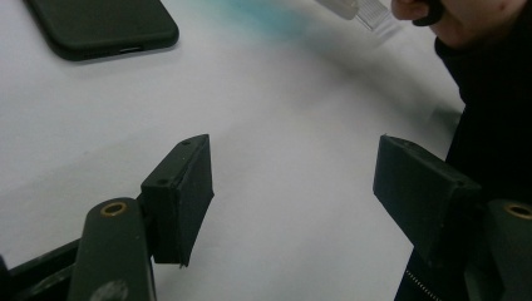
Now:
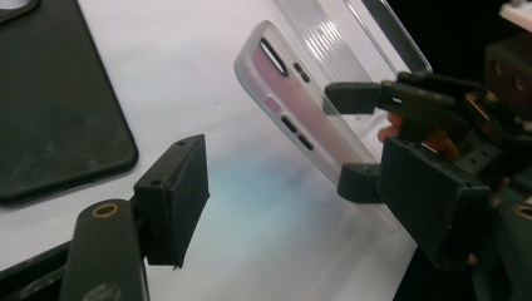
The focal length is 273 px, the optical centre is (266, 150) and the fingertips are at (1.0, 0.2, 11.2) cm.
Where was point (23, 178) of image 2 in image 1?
[85, 32]
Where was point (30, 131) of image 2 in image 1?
out of view
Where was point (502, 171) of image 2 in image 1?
out of view
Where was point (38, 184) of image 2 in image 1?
[99, 41]
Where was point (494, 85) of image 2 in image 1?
out of view
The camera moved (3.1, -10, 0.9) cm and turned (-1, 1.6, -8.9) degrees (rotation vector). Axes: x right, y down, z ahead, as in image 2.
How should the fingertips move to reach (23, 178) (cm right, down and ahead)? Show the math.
Match in image 1: (85, 32)
Lens distortion: small
Without the rotation = (85, 32) rotated by (1, -1.6, 8.9) degrees = (94, -4)
Shift in y = -4 - 178 = -182 px
Pixels from centre = -4 - 150 = -154 px
Depth = (focal length * move down - pixels from centre * move ahead) / shift = (273 * (-10) - (-154) * 0.9) / (-182) = (-2730 - (-138.6)) / (-182) = -2591.4 / (-182) = 14.2 cm
Right of the camera: about -12.8 cm
Down from the camera: about 1.5 cm
From the fingertips = (right, down, depth) - fingertips = (-12.8, 1.5, 14.2) - (1.0, 0.2, 11.2) = (-13.8, 1.3, 3.0) cm
Between the fingers? no
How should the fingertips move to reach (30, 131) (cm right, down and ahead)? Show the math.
Match in image 1: out of view, so can't triangulate
Depth by eye: about 15.2 cm
Right of the camera = (x - centre x) * depth / focal length = (30 - 266) * 15.2 / 273 = -13.1 cm
Down from the camera = (y - centre y) * depth / focal length = (131 - 150) * 15.2 / 273 = -1.1 cm
From the fingertips = (right, down, depth) - fingertips = (-13.1, -1.1, 15.2) - (1.0, 0.2, 11.2) = (-14.1, -1.3, 4.0) cm
Between the fingers? no
